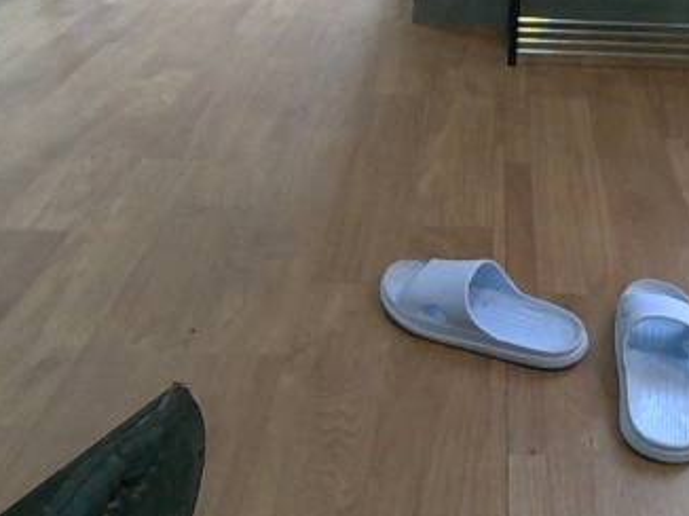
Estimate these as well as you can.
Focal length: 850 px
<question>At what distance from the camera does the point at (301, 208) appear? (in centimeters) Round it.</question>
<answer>112 centimeters</answer>
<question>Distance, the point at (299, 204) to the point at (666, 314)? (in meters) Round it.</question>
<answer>0.52 meters</answer>
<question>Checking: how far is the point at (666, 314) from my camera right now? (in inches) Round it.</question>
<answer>32 inches</answer>
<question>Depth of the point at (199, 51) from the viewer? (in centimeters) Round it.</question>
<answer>163 centimeters</answer>
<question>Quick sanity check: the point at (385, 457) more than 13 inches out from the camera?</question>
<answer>Yes</answer>
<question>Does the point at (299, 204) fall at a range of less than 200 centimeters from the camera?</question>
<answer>Yes</answer>
